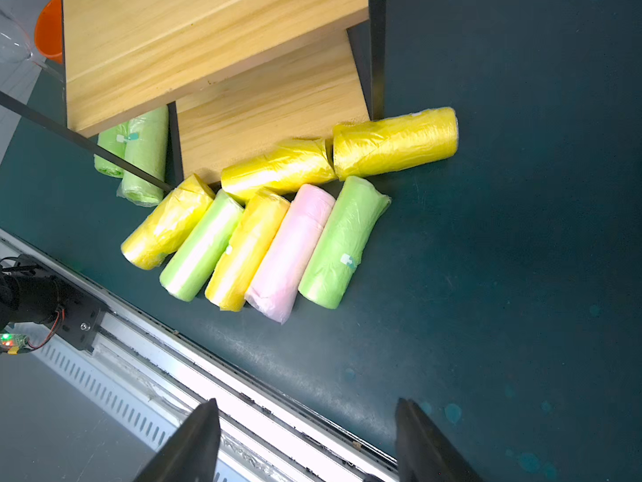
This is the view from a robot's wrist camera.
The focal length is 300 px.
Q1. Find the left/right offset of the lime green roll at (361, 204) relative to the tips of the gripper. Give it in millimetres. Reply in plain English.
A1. The left/right gap between the gripper fingers and the lime green roll at (361, 204) measures 67 millimetres to the right.

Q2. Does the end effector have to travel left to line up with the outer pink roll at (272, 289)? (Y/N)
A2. Y

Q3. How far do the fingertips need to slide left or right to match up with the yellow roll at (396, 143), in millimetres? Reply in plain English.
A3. To line the gripper up with the yellow roll at (396, 143), it needs to move 105 millimetres to the right.

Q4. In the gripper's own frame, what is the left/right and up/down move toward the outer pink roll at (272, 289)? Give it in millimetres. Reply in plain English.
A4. In the tool frame, pointing the fingers straight at the outer pink roll at (272, 289) calls for a shift of 32 millimetres to the left and 98 millimetres down.

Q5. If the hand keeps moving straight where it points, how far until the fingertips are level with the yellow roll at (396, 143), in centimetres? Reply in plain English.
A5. For the fingertips to be even with the yellow roll at (396, 143), the arm must advance 28.5 centimetres.

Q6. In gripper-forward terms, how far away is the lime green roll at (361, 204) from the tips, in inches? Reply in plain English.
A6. In the pointing direction, the distance still to close between the jaws and the lime green roll at (361, 204) is 10.2 inches.

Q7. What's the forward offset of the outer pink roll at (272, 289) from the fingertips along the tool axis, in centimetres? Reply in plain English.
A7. The remaining forward travel before the fingers are even with the outer pink roll at (272, 289) is 22.1 centimetres.

